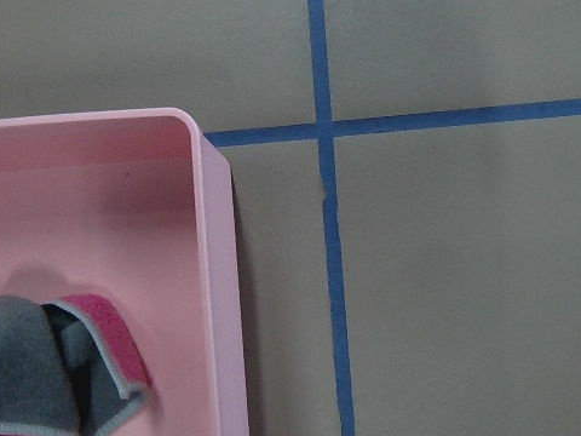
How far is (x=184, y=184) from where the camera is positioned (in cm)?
37.2

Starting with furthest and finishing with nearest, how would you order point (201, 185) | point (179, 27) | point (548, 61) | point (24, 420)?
point (179, 27) > point (548, 61) > point (24, 420) > point (201, 185)

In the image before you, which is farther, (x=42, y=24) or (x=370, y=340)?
(x=42, y=24)

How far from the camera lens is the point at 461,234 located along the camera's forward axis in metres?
0.35

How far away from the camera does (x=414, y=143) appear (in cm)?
35.8

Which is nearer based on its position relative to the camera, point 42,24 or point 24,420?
point 24,420

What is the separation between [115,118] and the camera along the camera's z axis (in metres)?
0.27

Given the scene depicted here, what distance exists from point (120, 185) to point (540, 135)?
10.81 inches

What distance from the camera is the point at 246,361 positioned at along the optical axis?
14.50 inches

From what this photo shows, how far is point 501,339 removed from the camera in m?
0.35

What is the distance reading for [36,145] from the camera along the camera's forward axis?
0.32 meters

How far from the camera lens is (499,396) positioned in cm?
35.0

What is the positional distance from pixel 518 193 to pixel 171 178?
0.23 metres

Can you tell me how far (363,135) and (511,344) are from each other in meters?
0.16

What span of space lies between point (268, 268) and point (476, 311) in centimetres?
13.7

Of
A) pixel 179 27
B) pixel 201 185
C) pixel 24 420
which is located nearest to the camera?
pixel 201 185

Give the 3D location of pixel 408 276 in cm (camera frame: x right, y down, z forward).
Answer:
(7.6, 3.8, 35.8)

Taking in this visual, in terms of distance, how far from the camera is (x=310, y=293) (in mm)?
364

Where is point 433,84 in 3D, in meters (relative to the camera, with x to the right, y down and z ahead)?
(0.092, -0.086, 0.356)

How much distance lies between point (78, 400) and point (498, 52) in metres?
0.34

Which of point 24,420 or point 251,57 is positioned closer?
point 24,420

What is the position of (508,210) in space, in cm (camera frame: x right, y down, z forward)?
(14.0, -0.5, 35.1)

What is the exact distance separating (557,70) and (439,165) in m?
0.10
